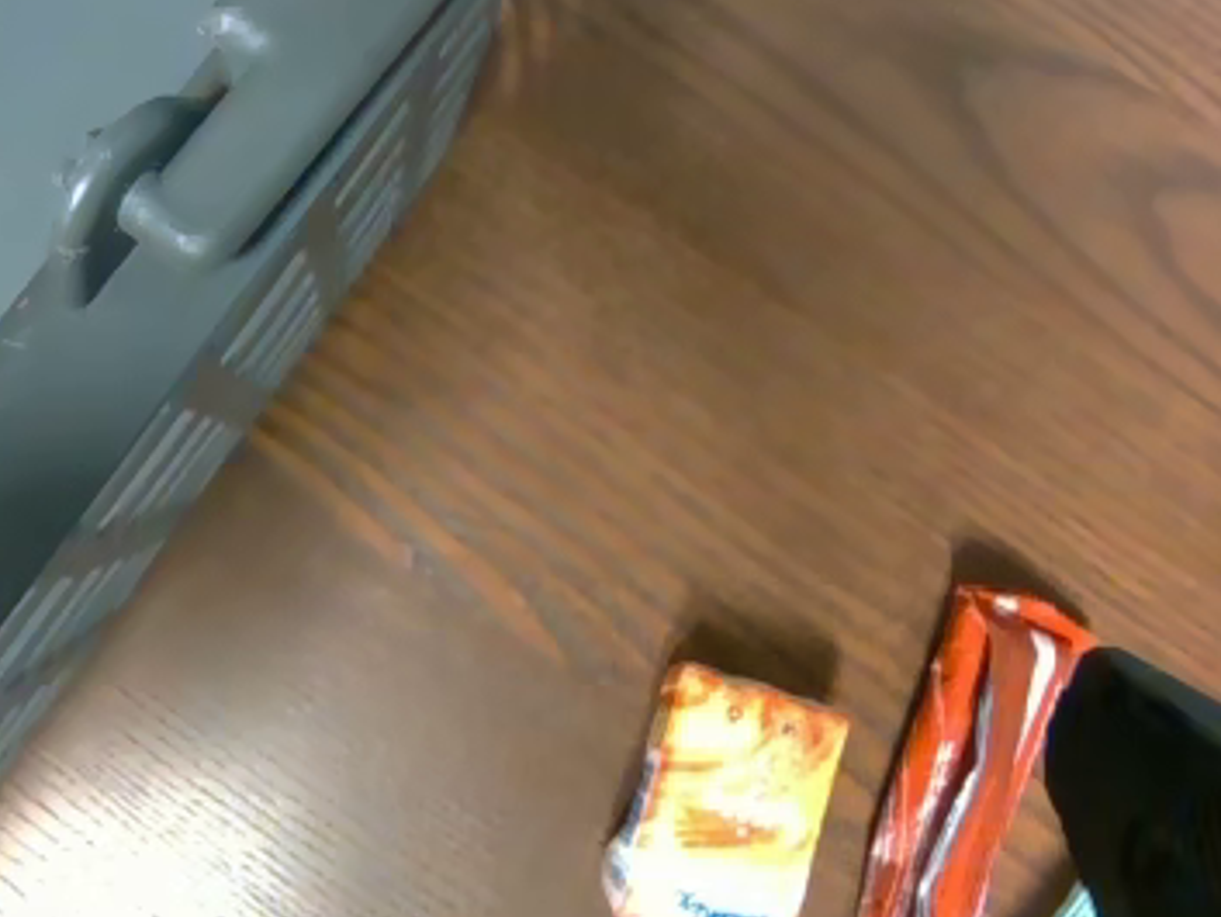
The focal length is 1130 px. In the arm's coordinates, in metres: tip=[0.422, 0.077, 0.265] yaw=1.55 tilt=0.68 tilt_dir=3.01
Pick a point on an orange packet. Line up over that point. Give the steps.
Orange packet: pixel (714, 849)
Where the gripper would land: (431, 604)
Gap right in the picture ≈ 0.082 m
Gap up in the picture ≈ -0.067 m
Picture right, in the arm's axes = (cos(yaw), sin(yaw)) = (cos(1.55), sin(1.55)) = (0.021, 1.000)
Picture up, in the arm's axes = (-sin(yaw), cos(yaw)) = (-1.000, 0.021)
Move = gap right × picture right + gap up × picture up = 0.082 × (0.021, 1.000) + (-0.067) × (-1.000, 0.021) = (0.069, 0.081) m
New position = tip + move = (0.422, 0.077) + (0.069, 0.081) = (0.491, 0.158) m
Length of the move = √(0.069² + 0.081²) = 0.106 m
Lined up before moving (within 0.02 m)? 0.106 ≥ 0.02, so no
